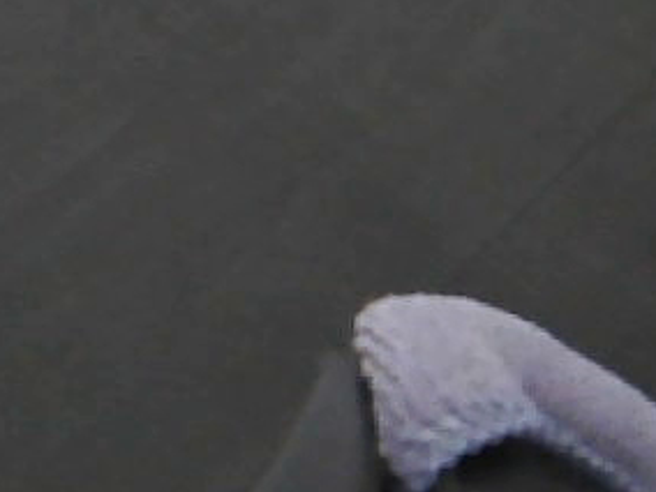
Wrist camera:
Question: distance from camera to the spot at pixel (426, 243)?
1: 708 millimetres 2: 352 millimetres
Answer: 1

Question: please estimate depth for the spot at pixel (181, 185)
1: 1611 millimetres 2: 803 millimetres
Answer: 2

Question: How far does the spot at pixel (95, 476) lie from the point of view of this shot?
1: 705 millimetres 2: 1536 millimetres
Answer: 1

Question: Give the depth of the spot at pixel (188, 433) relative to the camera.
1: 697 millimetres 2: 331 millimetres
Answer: 1

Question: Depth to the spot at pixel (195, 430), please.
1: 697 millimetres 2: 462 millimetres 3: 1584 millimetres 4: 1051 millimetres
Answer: 1

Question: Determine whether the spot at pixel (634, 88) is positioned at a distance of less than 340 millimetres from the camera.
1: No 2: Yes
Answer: 1

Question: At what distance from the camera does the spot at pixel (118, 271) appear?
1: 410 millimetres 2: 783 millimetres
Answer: 2

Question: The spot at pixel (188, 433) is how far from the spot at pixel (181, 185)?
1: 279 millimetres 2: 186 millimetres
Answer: 2

